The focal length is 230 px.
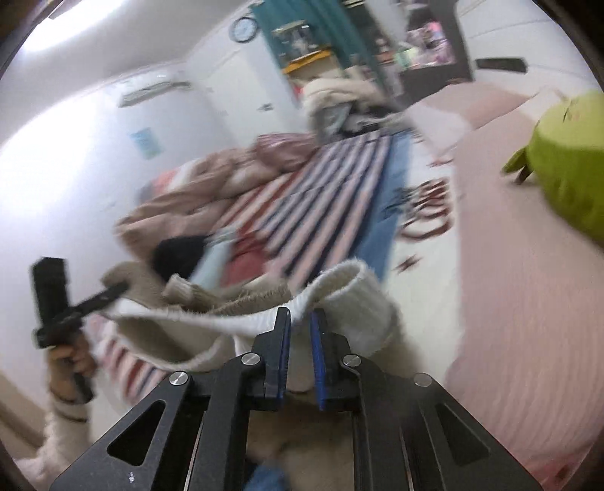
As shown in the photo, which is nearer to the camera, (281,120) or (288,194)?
(288,194)

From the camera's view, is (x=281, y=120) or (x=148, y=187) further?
(x=281, y=120)

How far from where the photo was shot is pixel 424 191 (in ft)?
1.548

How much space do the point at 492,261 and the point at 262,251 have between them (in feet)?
1.352

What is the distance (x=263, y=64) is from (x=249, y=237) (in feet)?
9.999

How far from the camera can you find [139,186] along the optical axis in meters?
2.146

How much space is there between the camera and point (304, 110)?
1559 millimetres

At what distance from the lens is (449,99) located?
63.1 centimetres

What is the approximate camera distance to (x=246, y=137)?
3.234m

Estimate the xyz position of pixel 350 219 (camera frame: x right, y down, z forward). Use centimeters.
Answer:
(12.2, -8.6, 53.3)

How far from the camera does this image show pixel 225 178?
1044mm

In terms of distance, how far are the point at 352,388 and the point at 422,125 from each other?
0.967m

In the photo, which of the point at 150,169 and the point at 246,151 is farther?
the point at 150,169

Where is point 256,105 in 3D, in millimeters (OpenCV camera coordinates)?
(-597, -2138, 2773)

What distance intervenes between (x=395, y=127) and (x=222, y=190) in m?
0.873

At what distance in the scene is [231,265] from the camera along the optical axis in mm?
431

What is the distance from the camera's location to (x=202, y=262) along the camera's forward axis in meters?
0.415

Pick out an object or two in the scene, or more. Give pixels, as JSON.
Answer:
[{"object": "green plush toy", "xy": [566, 166]}, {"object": "pink cover", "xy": [509, 295]}]
